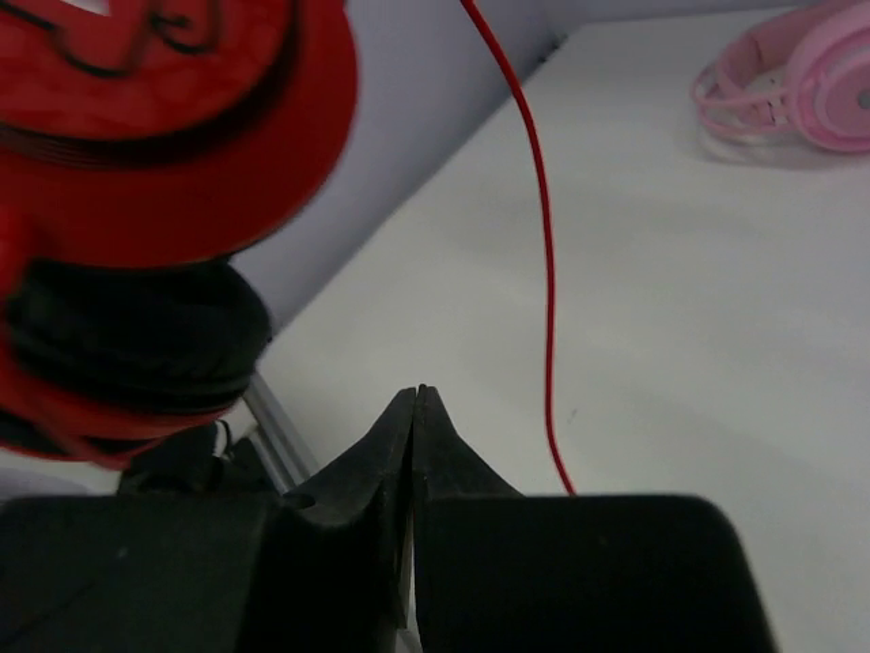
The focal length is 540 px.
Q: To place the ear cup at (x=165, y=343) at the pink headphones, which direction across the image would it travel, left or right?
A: Right
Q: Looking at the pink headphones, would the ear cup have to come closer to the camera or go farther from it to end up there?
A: Farther
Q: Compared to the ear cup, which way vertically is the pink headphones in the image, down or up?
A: Up
